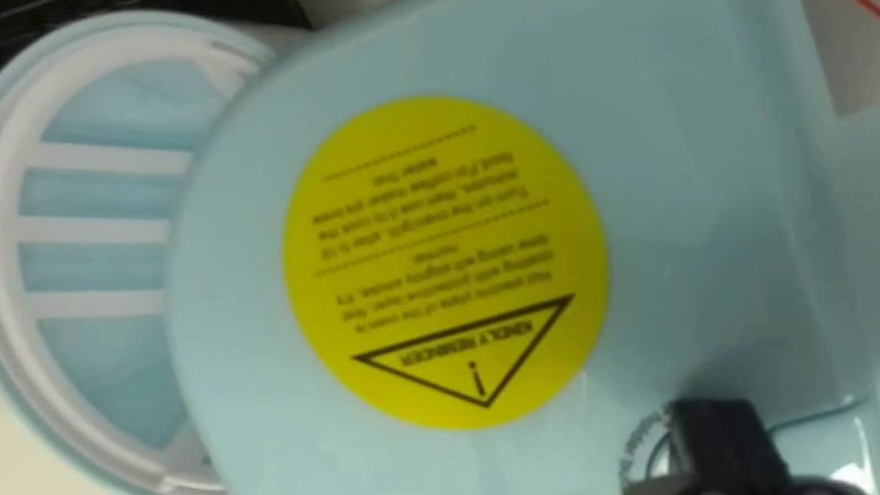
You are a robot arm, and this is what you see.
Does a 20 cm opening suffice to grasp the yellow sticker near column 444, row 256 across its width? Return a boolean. True
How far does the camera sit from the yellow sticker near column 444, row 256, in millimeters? Around 173 mm.
